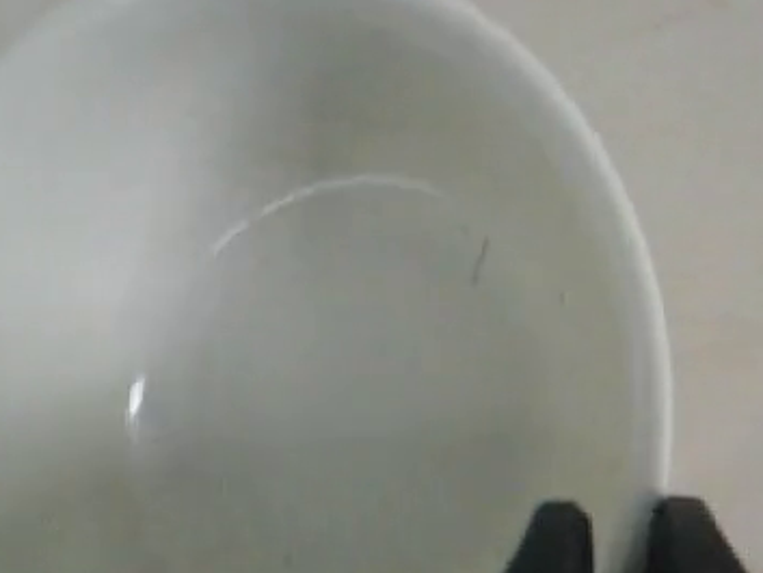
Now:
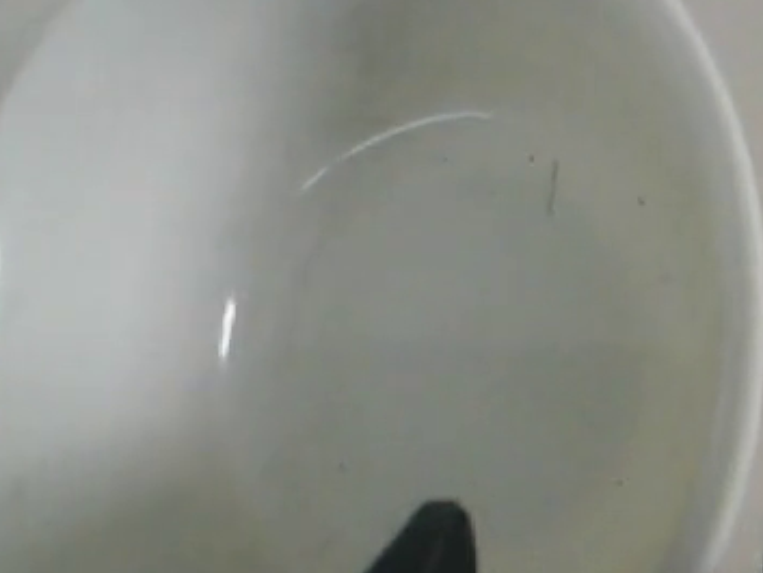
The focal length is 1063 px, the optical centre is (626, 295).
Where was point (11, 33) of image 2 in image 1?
out of view
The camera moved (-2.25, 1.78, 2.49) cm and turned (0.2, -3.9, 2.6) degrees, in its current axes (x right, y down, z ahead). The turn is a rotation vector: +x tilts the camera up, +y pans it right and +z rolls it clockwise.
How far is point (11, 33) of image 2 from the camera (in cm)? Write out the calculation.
In image 1: out of view, so can't triangulate
Depth by eye: about 24.8 cm
